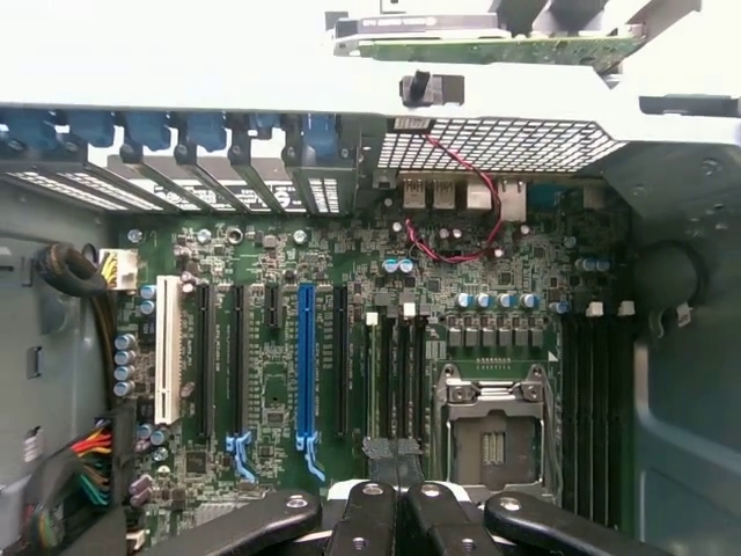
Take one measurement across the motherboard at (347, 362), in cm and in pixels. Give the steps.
Real span ≈ 27.2 cm
Edges: (119, 382), (560, 344)
Span in the image = sqrt((560 - 119)^2 + (382 - 344)^2) = 443 px
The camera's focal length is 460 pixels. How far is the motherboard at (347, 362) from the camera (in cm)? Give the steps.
Distance from the camera = focal length * real span / span in the image = 460 * 27.2 / 443 = 28.2 cm
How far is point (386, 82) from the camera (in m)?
0.135
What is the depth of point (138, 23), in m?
0.293
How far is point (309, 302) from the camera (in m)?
0.275
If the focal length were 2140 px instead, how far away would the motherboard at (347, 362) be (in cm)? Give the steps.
Distance from the camera = focal length * real span / span in the image = 2140 * 27.2 / 443 = 131.4 cm
